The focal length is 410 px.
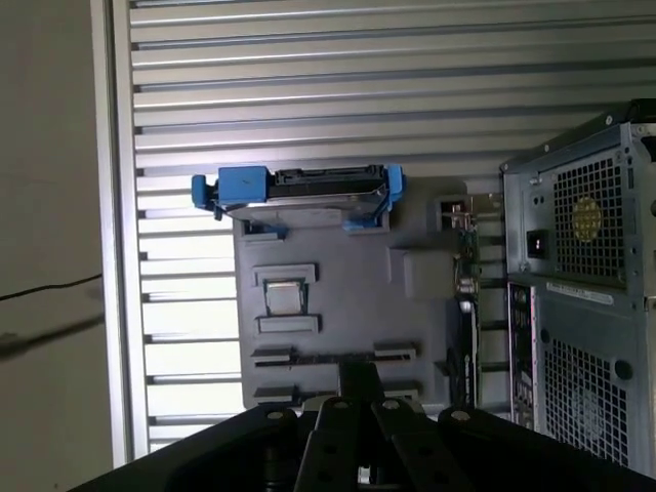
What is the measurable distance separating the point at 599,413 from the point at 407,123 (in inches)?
10.60

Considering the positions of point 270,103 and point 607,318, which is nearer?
point 607,318

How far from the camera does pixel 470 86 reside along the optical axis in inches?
14.64

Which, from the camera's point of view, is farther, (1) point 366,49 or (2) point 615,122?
(1) point 366,49

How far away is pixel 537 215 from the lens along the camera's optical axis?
336mm

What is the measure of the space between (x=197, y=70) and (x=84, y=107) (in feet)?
3.306

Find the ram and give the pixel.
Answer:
[306,356]

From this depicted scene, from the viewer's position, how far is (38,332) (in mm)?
1145

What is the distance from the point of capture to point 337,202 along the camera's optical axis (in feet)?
0.760

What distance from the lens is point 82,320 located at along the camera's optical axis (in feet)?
3.722

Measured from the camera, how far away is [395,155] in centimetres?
37.5

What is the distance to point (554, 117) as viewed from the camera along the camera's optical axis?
1.213 ft

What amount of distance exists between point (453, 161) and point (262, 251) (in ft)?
0.638

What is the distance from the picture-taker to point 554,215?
311 millimetres

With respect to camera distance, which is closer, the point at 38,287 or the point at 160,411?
the point at 160,411

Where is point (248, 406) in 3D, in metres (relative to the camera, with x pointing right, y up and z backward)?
(-0.074, -0.144, -0.374)

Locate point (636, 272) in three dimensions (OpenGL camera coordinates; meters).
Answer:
(0.161, -0.011, -0.210)

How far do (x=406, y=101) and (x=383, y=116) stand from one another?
0.025 meters
